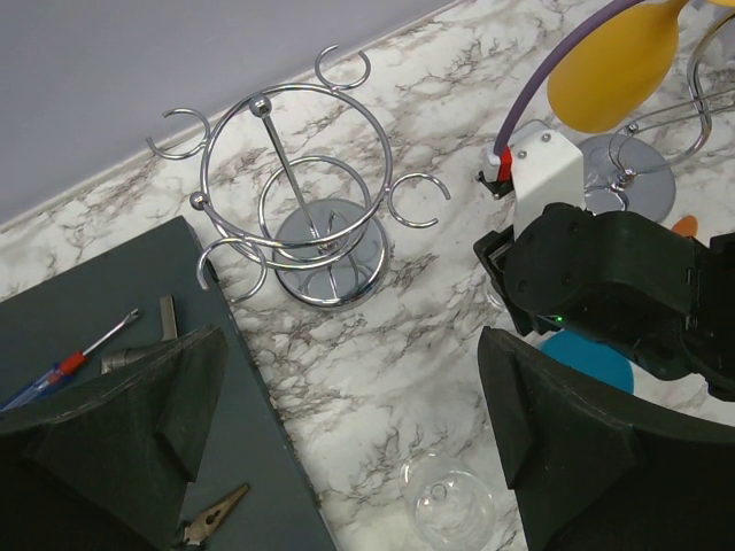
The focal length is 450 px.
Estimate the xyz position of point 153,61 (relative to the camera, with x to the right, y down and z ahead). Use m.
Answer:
(-0.259, -0.261, 0.528)

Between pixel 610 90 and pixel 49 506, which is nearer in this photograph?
pixel 49 506

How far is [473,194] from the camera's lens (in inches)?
23.40

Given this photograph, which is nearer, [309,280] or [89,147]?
[309,280]

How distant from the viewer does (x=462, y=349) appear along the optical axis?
0.536 m

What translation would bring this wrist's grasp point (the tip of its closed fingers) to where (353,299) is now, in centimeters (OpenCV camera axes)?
(-1.5, 0.3, 39.1)

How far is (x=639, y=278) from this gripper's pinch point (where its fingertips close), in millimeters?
135

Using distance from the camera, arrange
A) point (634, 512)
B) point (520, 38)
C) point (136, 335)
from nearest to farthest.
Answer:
point (634, 512) < point (136, 335) < point (520, 38)

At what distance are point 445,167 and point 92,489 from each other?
58.1 centimetres

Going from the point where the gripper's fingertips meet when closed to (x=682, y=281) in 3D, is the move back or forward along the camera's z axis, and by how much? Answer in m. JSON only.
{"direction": "forward", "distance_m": 0.061}

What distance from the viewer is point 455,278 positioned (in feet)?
1.844

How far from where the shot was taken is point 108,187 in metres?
0.610

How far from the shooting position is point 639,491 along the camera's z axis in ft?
0.206

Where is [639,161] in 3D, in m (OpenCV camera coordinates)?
(0.352, -0.157, 0.585)

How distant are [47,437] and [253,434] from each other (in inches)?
17.00

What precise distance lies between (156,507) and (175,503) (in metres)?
0.011

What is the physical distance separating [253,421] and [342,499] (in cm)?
13.2

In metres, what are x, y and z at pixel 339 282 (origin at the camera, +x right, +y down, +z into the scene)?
(-0.038, 0.002, 0.543)

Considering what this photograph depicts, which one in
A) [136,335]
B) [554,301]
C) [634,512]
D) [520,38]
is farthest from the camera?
[520,38]

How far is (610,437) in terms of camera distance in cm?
7.0

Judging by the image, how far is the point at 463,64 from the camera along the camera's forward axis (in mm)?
656

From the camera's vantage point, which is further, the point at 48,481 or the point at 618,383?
the point at 618,383

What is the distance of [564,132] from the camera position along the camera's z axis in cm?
61.9

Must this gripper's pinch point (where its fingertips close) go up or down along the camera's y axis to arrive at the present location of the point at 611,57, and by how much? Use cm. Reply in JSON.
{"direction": "up", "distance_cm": 19.4}

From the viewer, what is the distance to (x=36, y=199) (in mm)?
600

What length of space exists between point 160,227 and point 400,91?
37.7 cm

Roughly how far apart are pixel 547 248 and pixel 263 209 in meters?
0.434
